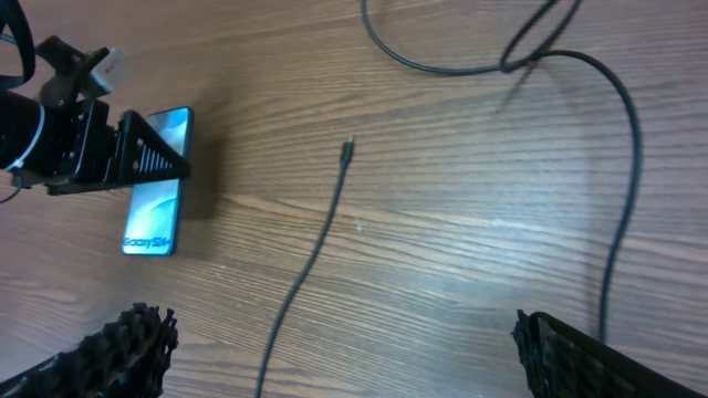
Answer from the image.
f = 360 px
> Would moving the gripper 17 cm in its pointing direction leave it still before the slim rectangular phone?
Yes.
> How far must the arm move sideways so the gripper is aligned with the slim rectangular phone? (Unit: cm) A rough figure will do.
Left by 20 cm.
